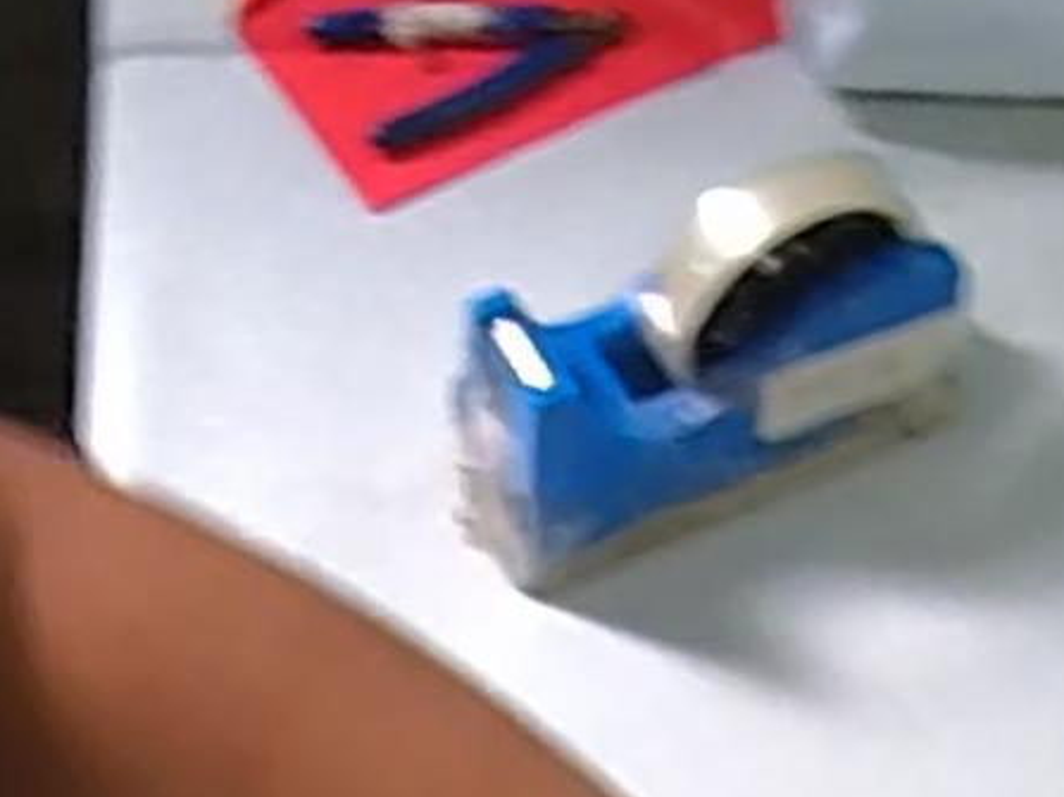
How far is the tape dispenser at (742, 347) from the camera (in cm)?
55.0
